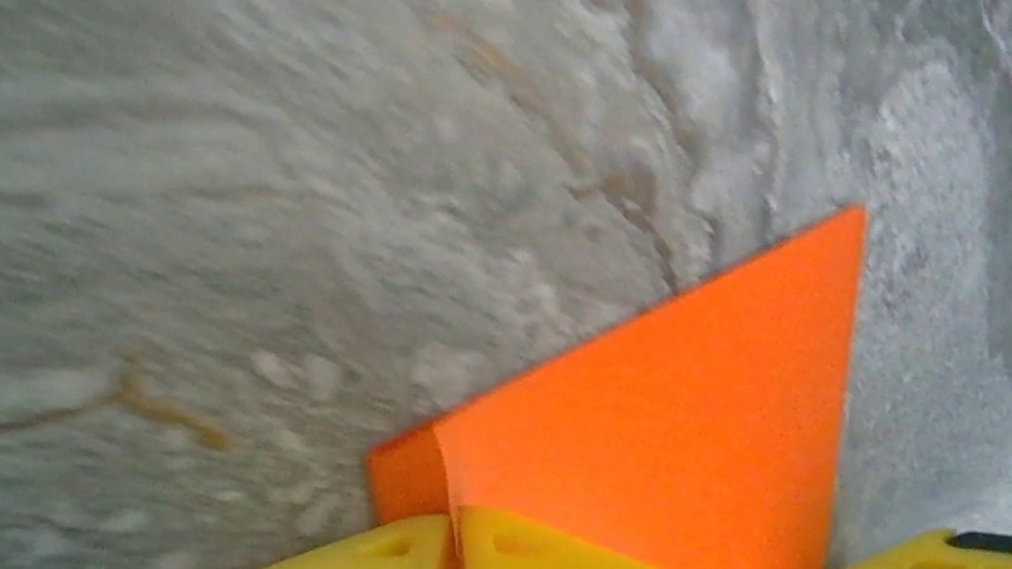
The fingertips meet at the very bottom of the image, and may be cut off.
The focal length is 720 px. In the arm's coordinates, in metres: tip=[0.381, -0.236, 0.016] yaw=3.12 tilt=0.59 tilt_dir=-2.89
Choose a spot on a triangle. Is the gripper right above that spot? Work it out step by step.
Triangle: pixel (676, 440)
Spot straight below the gripper: (445, 547)
Offset right in the picture ≈ 0.043 m
Offset up in the picture ≈ 0.003 m
Picture right, in the arm's axes = (cos(yaw), sin(yaw)) = (cos(3.12), sin(3.12)) = (-1.000, 0.022)
Picture up, in the arm's axes = (-sin(yaw), cos(yaw)) = (-0.022, -1.000)
Move = offset right × picture right + offset up × picture up = 0.043 × (-1.000, 0.022) + 0.003 × (-0.022, -1.000) = (-0.043, -0.002) m
Target = tip + move = (0.381, -0.236) + (-0.043, -0.002) = (0.338, -0.238) m
Length of the move = √((-0.043)² + (-0.002)²) = 0.043 m
Lined up (within 0.02 m)? 0.043 ≥ 0.02, so no
